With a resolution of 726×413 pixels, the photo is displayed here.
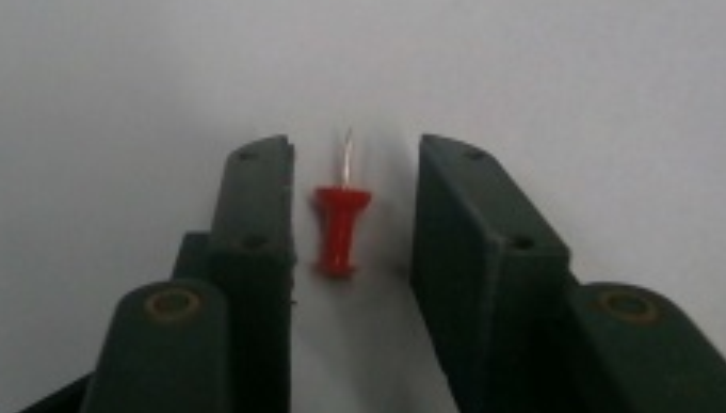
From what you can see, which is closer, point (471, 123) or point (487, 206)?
point (487, 206)

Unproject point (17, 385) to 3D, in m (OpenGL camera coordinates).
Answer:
(-0.055, -0.028, -0.106)

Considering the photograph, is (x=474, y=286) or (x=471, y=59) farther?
(x=471, y=59)

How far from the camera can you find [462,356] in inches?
3.08

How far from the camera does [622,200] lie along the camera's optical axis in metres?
0.12

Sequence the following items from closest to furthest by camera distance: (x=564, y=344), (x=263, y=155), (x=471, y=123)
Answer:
(x=564, y=344), (x=263, y=155), (x=471, y=123)

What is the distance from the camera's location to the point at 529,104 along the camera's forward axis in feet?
0.39

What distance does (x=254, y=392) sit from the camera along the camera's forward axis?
0.247 ft

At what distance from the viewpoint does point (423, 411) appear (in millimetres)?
111

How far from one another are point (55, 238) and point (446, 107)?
69 millimetres

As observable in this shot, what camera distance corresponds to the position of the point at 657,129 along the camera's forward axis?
12.1cm

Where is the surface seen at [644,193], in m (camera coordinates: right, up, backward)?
(0.046, 0.002, -0.119)

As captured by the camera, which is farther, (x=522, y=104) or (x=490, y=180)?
(x=522, y=104)

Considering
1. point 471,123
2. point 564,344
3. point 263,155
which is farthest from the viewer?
point 471,123

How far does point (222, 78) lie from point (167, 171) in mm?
18

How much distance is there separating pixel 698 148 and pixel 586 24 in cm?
2.8

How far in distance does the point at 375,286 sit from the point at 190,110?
43mm

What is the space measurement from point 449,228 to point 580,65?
0.05 meters

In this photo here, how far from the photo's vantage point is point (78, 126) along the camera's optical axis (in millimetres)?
114

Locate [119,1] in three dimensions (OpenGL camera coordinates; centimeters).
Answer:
(-4.3, 3.6, -11.8)

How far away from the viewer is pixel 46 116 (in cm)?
11.4

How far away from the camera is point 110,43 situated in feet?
0.38

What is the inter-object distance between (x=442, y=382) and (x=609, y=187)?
0.138 feet
